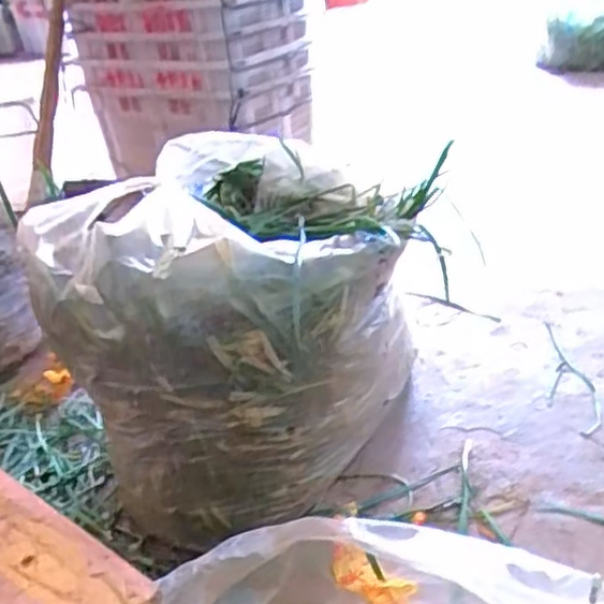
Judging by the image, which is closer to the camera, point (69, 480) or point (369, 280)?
point (369, 280)

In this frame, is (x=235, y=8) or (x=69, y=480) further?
(x=235, y=8)

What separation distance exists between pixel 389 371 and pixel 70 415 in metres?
0.572

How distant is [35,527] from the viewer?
657 millimetres

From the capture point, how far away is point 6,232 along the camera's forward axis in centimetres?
128.8

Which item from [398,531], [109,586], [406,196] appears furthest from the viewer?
[406,196]

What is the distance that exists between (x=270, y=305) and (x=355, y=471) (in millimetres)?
352

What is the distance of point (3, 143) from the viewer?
1978mm

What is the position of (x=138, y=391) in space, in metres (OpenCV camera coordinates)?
(-0.191, 0.105, 0.845)

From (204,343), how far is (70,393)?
0.546m

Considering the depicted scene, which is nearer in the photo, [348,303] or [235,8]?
[348,303]

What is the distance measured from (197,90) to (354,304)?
3.873ft

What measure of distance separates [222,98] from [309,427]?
1113 mm

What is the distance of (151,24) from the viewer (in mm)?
1742

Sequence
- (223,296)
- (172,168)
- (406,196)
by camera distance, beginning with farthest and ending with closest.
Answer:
(172,168)
(406,196)
(223,296)

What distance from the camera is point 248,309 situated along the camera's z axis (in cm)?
81.2

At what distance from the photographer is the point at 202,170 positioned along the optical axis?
1.066 meters

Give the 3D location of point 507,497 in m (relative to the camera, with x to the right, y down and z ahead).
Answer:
(0.281, 0.267, 0.953)

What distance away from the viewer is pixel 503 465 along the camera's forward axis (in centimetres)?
101.2

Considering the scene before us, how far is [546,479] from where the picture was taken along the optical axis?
97.7 cm

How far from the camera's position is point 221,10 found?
1628mm

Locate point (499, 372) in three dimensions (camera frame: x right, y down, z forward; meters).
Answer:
(0.335, 0.120, 1.191)

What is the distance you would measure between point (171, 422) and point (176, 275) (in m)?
0.188
